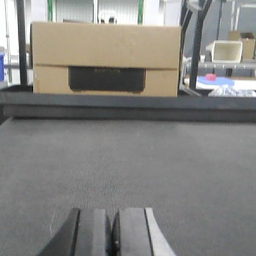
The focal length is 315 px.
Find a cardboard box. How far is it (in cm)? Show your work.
Position in the image: (105, 59)
Opposite edges: (32, 57), (178, 61)
Span in the image = √((178 - 32)² + (61 - 57)²) = 146 px
Actual span ≈ 45.2 cm
Depth = focal length · actual span / span in the image = 315 · 45.2 / 146 = 97.5 cm
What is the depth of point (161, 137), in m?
0.82
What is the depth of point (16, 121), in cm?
94.1
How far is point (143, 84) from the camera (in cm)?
98.0
